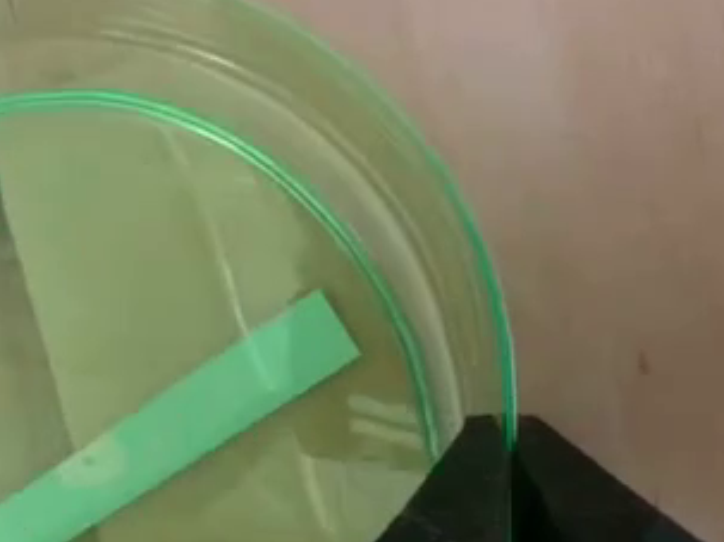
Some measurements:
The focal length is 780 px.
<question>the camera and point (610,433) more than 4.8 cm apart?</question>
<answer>Yes</answer>
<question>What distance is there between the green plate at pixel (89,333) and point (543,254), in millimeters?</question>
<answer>Somewhere around 71 mm.</answer>
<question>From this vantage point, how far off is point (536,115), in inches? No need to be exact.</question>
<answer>Maybe 4 in.</answer>
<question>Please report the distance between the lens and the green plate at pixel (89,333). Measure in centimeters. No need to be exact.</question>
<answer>The depth is 12 cm.</answer>
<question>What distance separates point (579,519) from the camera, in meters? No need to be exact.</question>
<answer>It's roughly 0.07 m from the lens.</answer>
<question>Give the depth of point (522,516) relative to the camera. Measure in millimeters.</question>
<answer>About 83 mm.</answer>
